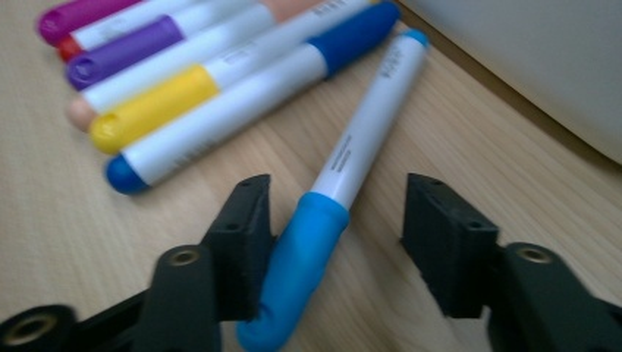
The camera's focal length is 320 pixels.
- point [184, 162] camera distance (cm): 11.3
- point [269, 172] range from camera (cm): 11.9
- point [279, 194] z distance from camera (cm): 11.5
- depth order point [288, 257] vs the light-blue marker at [352, 160] - farther: light-blue marker at [352, 160]
